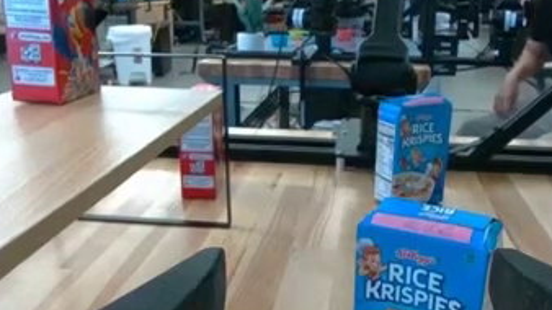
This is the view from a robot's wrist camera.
the surface at (485, 25) depth value	88.7 inches
sensor-to-surface at (141, 258) distance	20.1 inches
deeper of the surface at (446, 183) and the surface at (353, 134)	the surface at (353, 134)
depth to the surface at (250, 20)	82.8 inches
the surface at (369, 276) distance from viewpoint	11.7 inches
sensor-to-surface at (345, 157) distance	29.5 inches
the surface at (250, 20)–the surface at (485, 25) distance	40.1 inches
